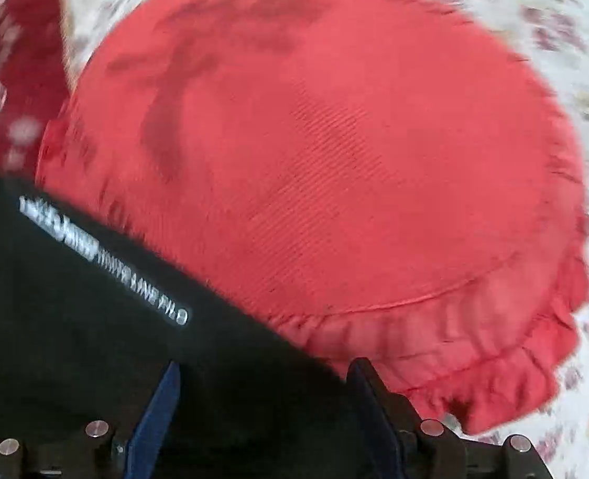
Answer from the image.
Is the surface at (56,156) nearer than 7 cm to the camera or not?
no
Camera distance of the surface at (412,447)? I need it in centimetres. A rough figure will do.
about 7 cm
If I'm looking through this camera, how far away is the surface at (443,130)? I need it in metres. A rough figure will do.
about 0.11 m
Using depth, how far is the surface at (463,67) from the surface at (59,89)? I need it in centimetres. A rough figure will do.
about 42 cm
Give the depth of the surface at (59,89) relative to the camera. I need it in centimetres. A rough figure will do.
about 29 cm
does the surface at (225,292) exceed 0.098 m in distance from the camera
yes
